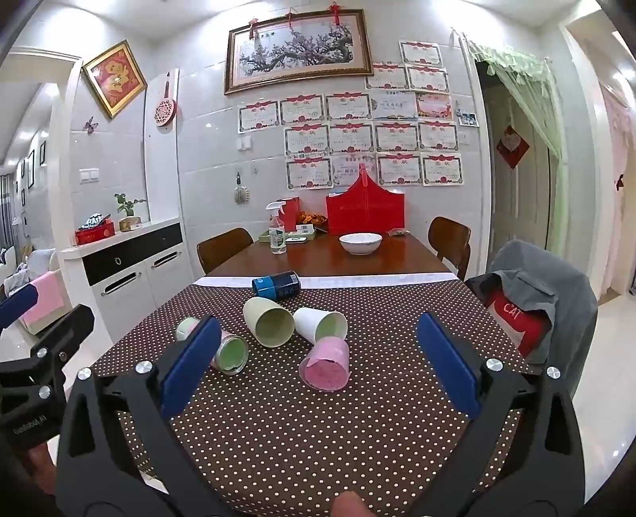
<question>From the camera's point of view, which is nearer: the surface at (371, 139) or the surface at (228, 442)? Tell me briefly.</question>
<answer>The surface at (228, 442).</answer>
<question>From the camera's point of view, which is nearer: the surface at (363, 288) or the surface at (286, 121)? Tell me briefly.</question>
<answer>The surface at (363, 288).</answer>
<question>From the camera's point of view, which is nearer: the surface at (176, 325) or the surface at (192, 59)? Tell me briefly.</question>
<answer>The surface at (176, 325).</answer>
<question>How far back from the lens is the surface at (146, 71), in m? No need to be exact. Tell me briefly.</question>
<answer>1.3m.</answer>
